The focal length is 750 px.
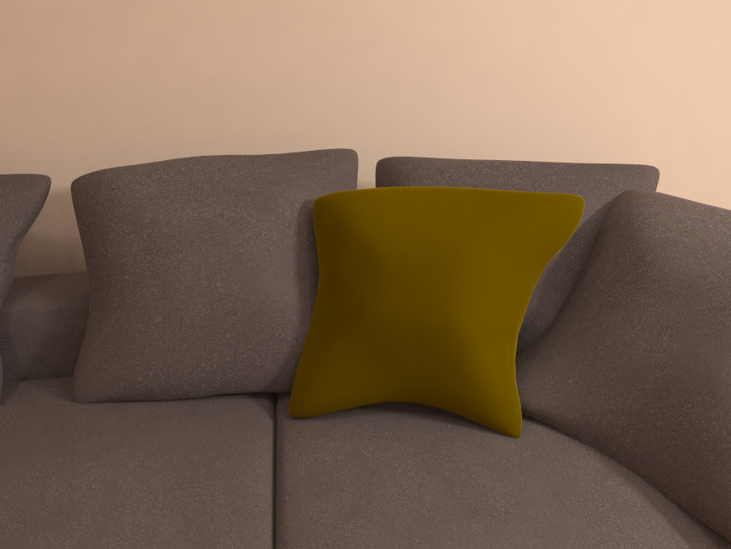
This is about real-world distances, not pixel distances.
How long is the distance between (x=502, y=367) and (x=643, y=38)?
1.39m

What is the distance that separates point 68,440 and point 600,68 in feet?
6.34

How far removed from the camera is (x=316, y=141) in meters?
2.43

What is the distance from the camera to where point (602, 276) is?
1.69 meters

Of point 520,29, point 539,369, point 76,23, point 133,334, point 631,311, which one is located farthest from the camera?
point 520,29

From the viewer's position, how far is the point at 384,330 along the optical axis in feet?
5.43

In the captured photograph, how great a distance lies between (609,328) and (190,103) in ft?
4.76

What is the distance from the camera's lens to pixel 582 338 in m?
1.64

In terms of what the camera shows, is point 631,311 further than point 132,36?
No

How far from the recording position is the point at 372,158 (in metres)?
2.47

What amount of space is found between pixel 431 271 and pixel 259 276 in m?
0.44

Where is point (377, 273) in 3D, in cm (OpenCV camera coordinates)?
(3, 0, 168)

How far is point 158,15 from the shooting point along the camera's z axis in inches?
88.3

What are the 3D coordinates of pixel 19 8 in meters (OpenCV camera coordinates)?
(-1.03, -0.79, 2.19)

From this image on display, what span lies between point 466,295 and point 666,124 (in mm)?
1343

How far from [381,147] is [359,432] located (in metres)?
1.09

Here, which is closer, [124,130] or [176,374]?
[176,374]

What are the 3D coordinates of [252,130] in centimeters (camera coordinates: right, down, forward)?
(-36, -46, 239)

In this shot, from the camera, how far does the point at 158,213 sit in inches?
72.6

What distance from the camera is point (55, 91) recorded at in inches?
89.8

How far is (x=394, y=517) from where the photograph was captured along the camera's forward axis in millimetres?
1417

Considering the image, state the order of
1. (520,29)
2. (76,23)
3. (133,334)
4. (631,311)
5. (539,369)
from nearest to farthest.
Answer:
(631,311) → (539,369) → (133,334) → (76,23) → (520,29)

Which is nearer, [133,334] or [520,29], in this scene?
[133,334]
